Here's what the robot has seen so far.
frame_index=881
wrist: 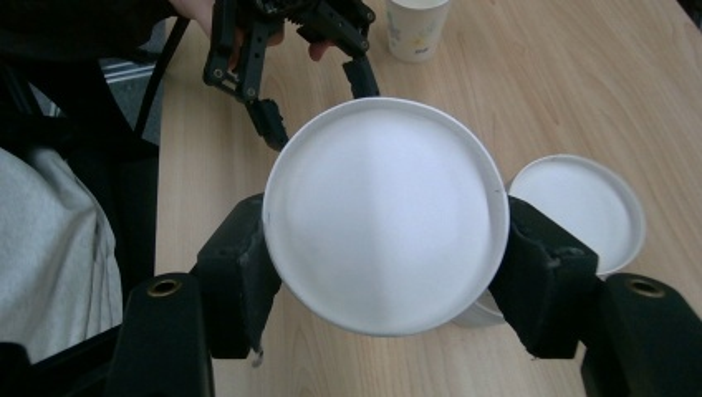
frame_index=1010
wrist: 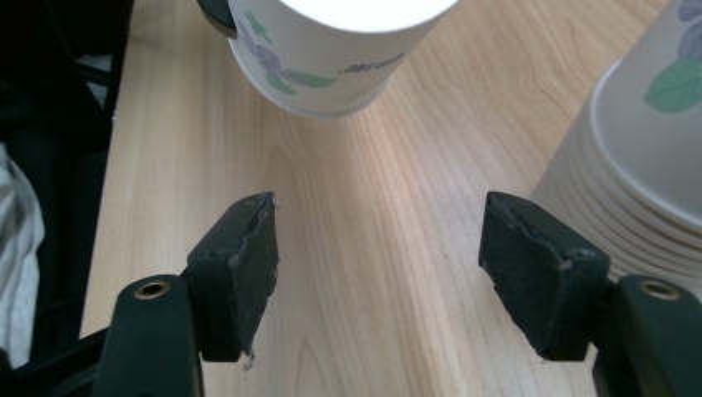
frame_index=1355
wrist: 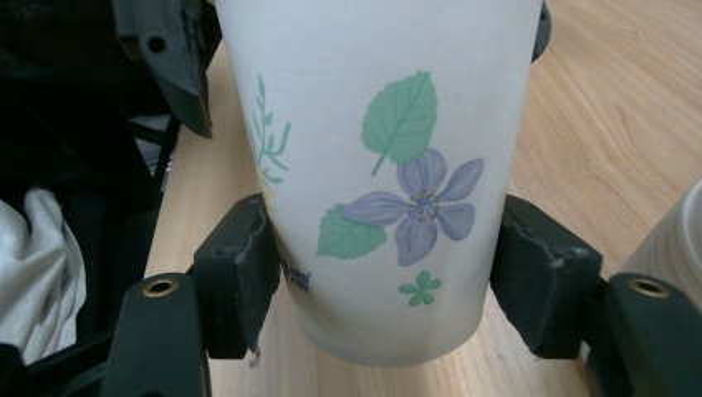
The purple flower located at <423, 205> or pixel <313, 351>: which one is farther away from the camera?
Pixel <313, 351>
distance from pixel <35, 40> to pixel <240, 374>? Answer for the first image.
32.7 cm
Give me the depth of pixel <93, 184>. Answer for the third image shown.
33.9 cm
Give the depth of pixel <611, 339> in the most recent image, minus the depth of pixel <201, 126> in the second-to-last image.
-20.4 cm
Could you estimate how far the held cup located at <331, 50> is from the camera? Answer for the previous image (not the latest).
7.5 cm
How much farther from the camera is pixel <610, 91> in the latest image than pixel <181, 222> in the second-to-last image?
3.7 cm
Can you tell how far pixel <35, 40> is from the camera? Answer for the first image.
30.0 cm
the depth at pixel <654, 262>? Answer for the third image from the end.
30.1 cm
